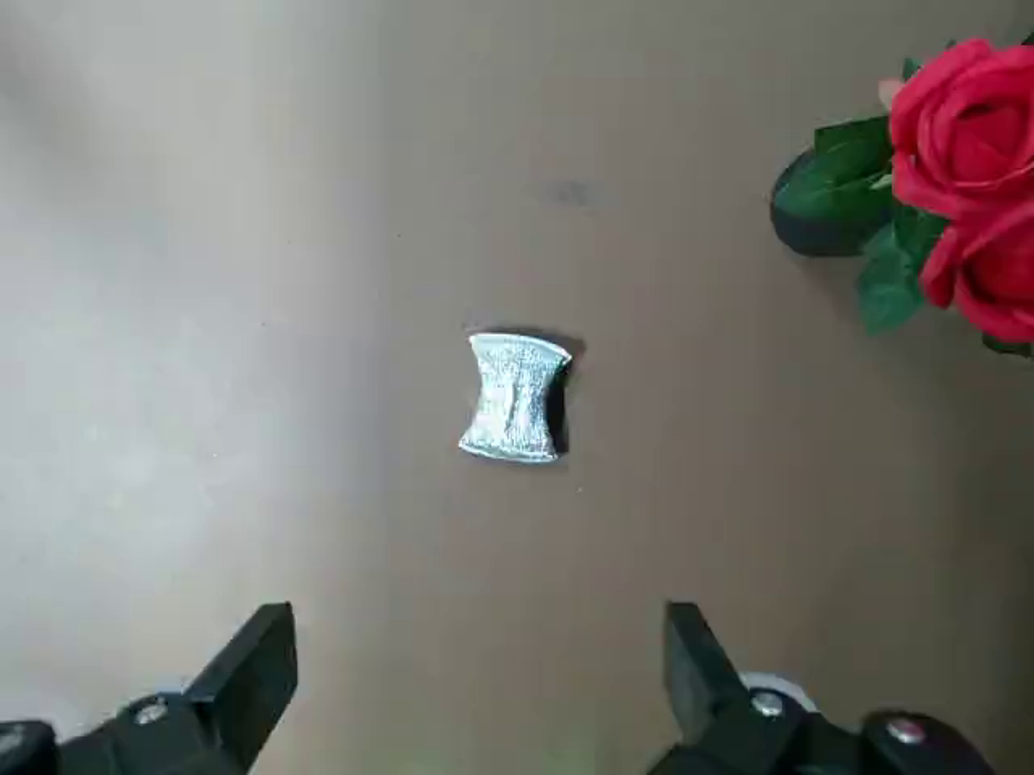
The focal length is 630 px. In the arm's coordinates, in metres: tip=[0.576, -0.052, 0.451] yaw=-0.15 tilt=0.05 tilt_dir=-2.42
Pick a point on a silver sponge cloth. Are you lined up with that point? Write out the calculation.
Silver sponge cloth: at (517, 401)
Where the gripper would land: (525, 378)
Gap right in the picture ≈ -0.007 m
Gap up in the picture ≈ -0.021 m
Picture right, in the arm's axes = (cos(yaw), sin(yaw)) = (cos(-0.15), sin(-0.15)) = (0.989, -0.149)
Picture up, in the arm's axes = (-sin(yaw), cos(yaw)) = (0.149, 0.989)
Move = gap right · picture right + gap up · picture up = -0.007 · (0.989, -0.149) + (-0.021) · (0.149, 0.989) = (-0.010, -0.020) m
Goal = tip + move = (0.576, -0.052) + (-0.010, -0.020) = (0.566, -0.072) m
Distance to move = √((-0.010)² + (-0.020)²) = 0.022 m
Lined up (within 0.02 m)? 0.022 ≥ 0.02, so no
